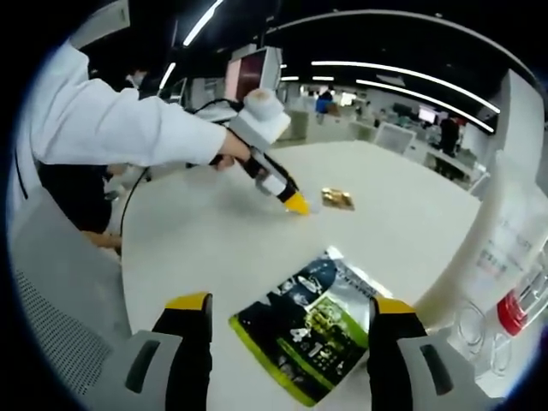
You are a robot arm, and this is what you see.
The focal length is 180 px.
**Question:** What's the range from the camera to the spot at 253,205? Roughly is fine.
**Answer:** 12 in.

**Question:** How far is the spot at 191,190 from me, looking through this camera? Roughly is fine.
**Answer:** Looks like 14 in.

**Question:** Determine whether the spot at 269,254 or the spot at 273,157 is closer to the camera.
**Answer:** The spot at 269,254 is closest.

**Question:** Range to the spot at 365,318? Roughly is fine.
**Answer:** 6 in.

**Question:** how far is the spot at 191,190 from the spot at 340,132 in real life
Roughly is fine.
**Answer:** About 97 in, straight-line.

